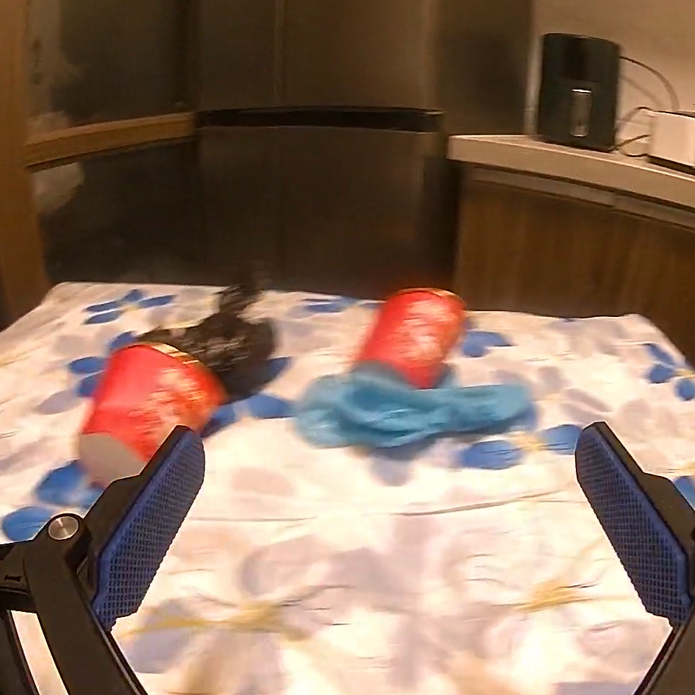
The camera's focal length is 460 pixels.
The breadth of the red paper cup is about two inches.
distance from the blue crumpled bag at [407, 412] to the crumpled black bag at [227, 338] is roughly six inches
The estimated depth of the blue crumpled bag at [407, 412] from the camera is eleven inches.
Comparing the crumpled black bag at [227, 338] and the flowered tablecloth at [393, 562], the smaller distance from the camera belongs to the flowered tablecloth.
